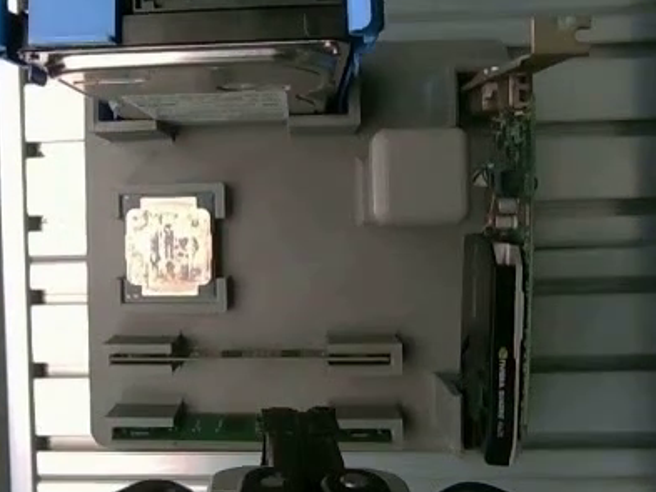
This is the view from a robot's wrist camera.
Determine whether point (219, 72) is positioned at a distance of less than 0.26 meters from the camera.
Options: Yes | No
Yes

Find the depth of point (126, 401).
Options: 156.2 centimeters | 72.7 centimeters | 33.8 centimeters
33.8 centimeters

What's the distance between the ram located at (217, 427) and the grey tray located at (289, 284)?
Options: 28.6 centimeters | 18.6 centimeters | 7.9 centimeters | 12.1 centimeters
7.9 centimeters

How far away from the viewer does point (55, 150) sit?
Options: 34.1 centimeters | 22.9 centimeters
34.1 centimeters

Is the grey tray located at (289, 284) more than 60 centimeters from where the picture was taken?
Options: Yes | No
No

